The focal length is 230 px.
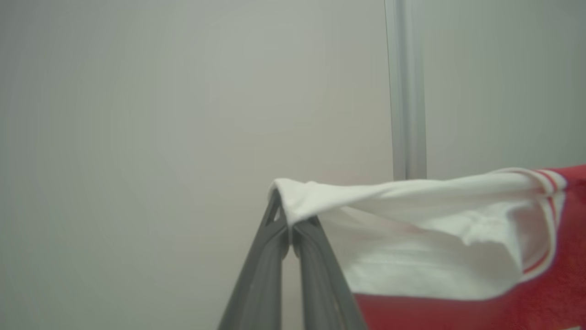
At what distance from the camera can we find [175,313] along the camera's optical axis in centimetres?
28.5

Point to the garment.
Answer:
[434,239]

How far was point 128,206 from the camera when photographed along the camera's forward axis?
0.262 meters

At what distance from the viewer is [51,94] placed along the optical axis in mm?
239

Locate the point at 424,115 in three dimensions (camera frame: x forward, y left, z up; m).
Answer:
(0.359, -0.216, 0.070)

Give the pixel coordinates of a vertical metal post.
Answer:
(408,91)

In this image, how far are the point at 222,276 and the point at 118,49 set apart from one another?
11.88 inches

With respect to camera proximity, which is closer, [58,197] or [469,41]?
[58,197]

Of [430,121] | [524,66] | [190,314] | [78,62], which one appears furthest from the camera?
[524,66]

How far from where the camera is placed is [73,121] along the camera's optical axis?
0.808 feet

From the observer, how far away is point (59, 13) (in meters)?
0.238

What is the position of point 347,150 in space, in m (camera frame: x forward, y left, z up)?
(0.328, -0.083, 0.013)

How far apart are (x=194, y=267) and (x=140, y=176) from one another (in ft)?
0.432

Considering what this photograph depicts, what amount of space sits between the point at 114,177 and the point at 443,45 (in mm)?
535

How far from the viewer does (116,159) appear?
0.257 metres

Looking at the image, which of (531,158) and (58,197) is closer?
(58,197)

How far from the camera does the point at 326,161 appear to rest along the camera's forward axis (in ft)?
1.049

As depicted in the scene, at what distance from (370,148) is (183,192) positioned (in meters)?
0.262

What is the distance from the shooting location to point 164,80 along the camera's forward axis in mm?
268
